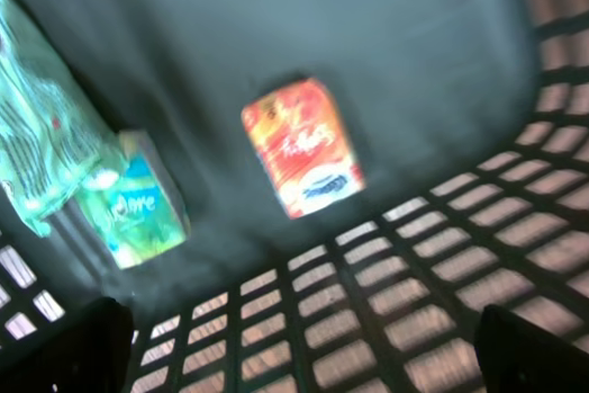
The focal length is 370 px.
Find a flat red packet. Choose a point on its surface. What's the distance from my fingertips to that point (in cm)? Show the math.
Where the fingertips would meet: at (296, 321), depth ≈ 9.5 cm
Flat red packet: at (302, 145), depth ≈ 21.9 cm
Forward = object depth - fingertip depth = 21.9 - 9.5 = 12.4 cm
Right of the fingertips ≈ 0.3 cm
Down from the fingertips ≈ -6.1 cm
Total distance = √(forward² + right² + down²) = √(12.4² + 0.3² + (-6.1)²) = 13.8 cm
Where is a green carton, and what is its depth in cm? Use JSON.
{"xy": [147, 211], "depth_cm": 22.0}
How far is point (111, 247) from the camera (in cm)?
22.5
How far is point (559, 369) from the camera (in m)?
0.066
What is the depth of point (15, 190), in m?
0.195
